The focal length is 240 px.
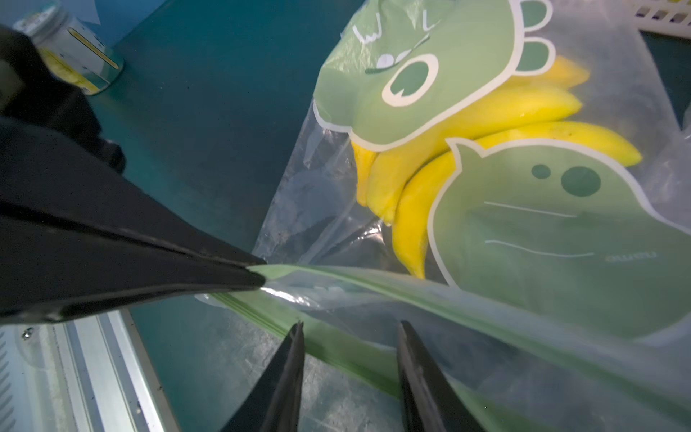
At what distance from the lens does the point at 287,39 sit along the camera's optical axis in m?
0.332

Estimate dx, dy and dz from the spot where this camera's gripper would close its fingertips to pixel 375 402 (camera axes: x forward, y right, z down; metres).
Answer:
(0.062, 0.020, 0.067)

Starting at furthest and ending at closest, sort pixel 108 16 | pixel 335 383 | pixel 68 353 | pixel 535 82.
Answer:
pixel 108 16 → pixel 68 353 → pixel 335 383 → pixel 535 82

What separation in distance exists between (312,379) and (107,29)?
0.673 m

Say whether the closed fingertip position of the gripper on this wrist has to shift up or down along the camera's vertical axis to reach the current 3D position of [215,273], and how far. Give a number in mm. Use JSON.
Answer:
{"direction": "up", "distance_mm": 27}

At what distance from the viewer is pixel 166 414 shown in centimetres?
18.1

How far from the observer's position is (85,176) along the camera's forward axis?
0.215 ft

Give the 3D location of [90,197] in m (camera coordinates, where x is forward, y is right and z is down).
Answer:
(0.065, -0.068, -0.003)

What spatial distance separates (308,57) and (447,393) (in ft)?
1.111

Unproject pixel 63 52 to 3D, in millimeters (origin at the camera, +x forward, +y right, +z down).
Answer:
(357, -416, -214)

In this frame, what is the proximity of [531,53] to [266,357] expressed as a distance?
0.837ft

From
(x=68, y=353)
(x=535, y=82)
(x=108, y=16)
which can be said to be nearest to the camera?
(x=535, y=82)

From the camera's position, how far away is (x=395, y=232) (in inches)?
6.22

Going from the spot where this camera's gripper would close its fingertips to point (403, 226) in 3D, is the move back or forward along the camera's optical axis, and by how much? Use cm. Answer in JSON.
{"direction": "forward", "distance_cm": 5.9}

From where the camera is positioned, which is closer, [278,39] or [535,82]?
[535,82]

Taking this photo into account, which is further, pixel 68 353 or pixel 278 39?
pixel 278 39

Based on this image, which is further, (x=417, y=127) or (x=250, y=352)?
(x=250, y=352)

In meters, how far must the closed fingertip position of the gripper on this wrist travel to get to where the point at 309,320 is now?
0.018

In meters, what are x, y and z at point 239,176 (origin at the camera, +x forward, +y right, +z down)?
(0.256, -0.111, -0.031)

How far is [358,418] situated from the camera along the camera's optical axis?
0.510ft

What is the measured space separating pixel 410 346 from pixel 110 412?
0.838 feet

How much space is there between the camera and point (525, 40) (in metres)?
0.144

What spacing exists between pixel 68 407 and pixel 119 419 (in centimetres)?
5.4

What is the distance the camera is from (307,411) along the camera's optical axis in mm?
163

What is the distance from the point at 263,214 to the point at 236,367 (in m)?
0.117

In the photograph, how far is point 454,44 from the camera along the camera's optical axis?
0.151 m

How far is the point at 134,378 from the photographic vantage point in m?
0.196
